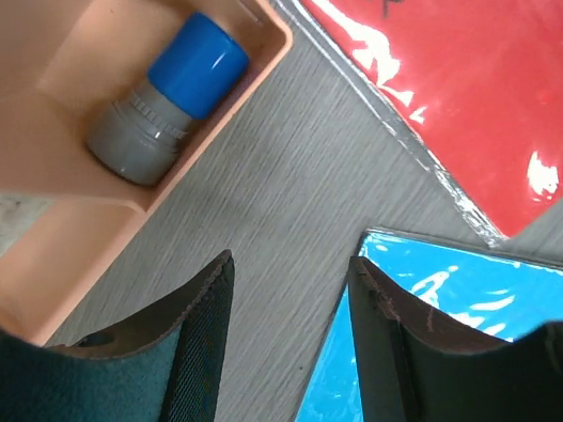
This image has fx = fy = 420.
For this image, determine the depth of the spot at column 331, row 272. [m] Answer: 0.233 m
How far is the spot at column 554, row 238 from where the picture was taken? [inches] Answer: 9.8 in
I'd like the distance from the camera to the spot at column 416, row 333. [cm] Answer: 7.6 cm
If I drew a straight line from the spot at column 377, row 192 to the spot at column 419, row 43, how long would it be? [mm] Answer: 74 mm
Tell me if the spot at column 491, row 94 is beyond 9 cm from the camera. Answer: yep
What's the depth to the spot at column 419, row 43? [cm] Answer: 18.4 cm
